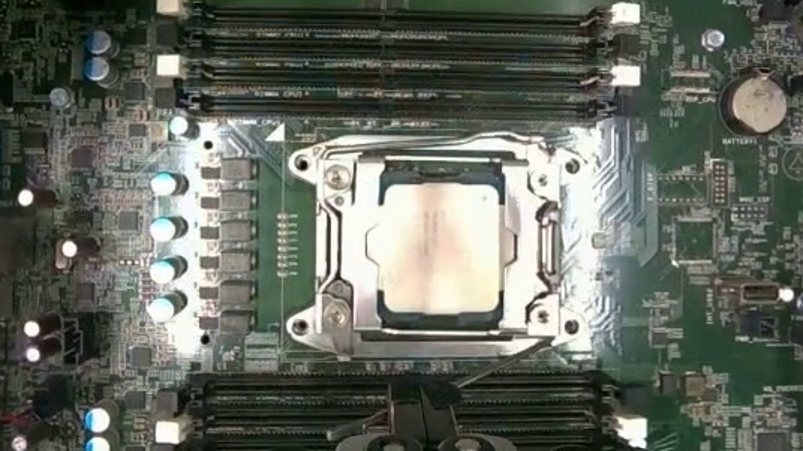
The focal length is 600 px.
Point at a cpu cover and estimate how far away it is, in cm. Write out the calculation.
Pixel: (345, 247)
Endpoints: (316, 244), (561, 244)
Apparent size = 561 - 316 = 245 px
True size ≈ 8.3 cm
Depth = focal length * true size / apparent size = 600 * 8.3 / 245 = 20.3 cm
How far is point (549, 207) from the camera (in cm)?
20.3
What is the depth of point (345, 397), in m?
0.201
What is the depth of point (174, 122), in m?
0.195
